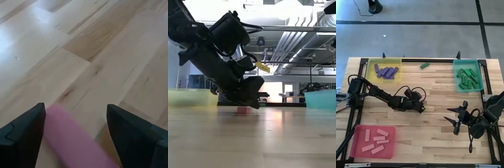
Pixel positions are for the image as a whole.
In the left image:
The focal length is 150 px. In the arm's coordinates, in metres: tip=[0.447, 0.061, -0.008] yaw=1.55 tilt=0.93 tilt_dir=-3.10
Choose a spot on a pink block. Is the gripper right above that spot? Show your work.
Pink block: pixel (74, 142)
Where the gripper would land: (77, 111)
Gap right in the image ≈ -0.003 m
Gap up in the image ≈ -0.021 m
Image right, in the arm's axes = (cos(yaw), sin(yaw)) = (cos(1.55), sin(1.55)) = (0.021, 1.000)
Image up, in the arm's axes = (-sin(yaw), cos(yaw)) = (-1.000, 0.021)
Move = gap right × image right + gap up × image up = -0.003 × (0.021, 1.000) + (-0.021) × (-1.000, 0.021) = (0.021, -0.003) m
Goal = tip + move = (0.447, 0.061) + (0.021, -0.003) = (0.468, 0.058) m
Distance to move = √(0.021² + (-0.003)²) = 0.021 m
Lined up (within 0.02 m)? 0.021 ≥ 0.02, so no
